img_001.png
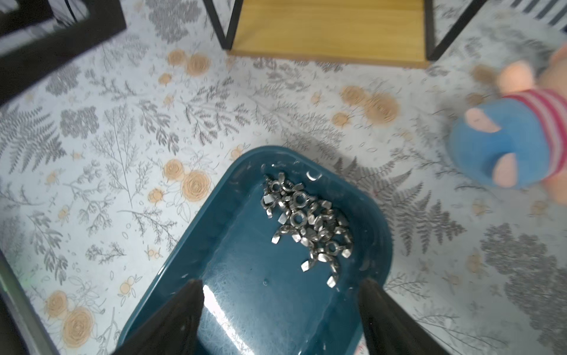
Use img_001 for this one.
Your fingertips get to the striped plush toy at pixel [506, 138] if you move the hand 20.3 cm right, 3.7 cm up and 11.4 cm forward.
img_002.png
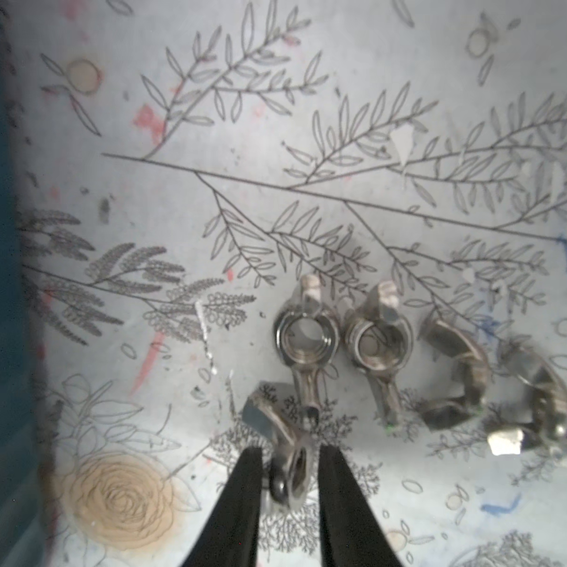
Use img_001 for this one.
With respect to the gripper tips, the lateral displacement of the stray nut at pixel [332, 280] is 5.4 cm right.
